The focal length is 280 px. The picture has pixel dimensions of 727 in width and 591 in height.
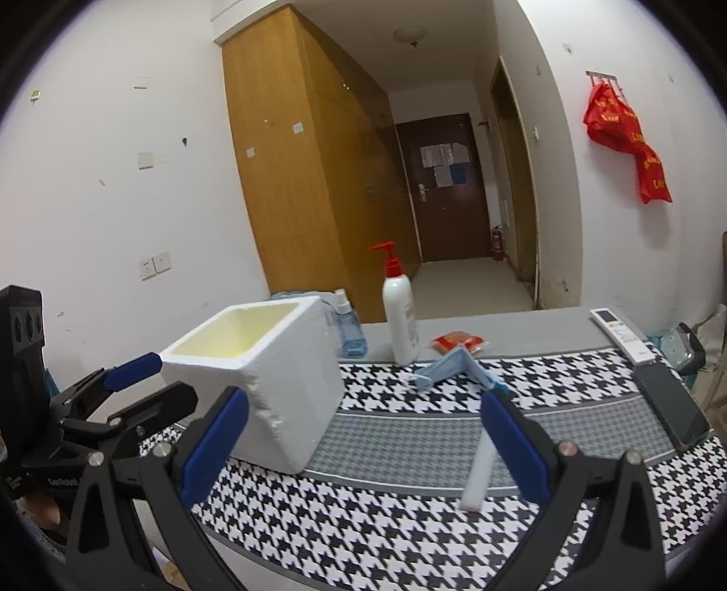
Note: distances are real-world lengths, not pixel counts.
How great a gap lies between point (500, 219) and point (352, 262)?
2663 mm

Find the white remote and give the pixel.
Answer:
(620, 334)

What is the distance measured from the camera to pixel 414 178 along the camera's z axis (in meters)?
3.52

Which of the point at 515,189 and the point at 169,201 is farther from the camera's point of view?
the point at 515,189

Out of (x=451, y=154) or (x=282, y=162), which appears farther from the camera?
(x=451, y=154)

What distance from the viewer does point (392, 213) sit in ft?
8.68

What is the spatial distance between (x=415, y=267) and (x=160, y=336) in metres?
3.07

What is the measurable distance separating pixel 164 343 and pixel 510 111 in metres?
3.17

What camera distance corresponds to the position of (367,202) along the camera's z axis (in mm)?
2001

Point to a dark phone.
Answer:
[673,409]

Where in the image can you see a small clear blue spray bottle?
[348, 330]

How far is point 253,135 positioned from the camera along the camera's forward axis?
4.516ft

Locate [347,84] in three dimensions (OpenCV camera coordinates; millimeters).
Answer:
(-141, -1856, 1742)

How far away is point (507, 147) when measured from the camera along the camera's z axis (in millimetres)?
2079

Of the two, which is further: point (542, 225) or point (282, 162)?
point (542, 225)

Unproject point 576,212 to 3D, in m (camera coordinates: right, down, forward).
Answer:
(1.026, -0.466, 0.993)

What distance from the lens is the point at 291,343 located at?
0.29m

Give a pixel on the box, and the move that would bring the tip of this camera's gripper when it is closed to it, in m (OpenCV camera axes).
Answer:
(282,387), offset (-0.085, 0.043, 0.140)

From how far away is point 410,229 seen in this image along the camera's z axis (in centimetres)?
346.0

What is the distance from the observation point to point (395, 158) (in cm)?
307.0

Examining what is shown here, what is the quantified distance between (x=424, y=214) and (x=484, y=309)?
1.98m
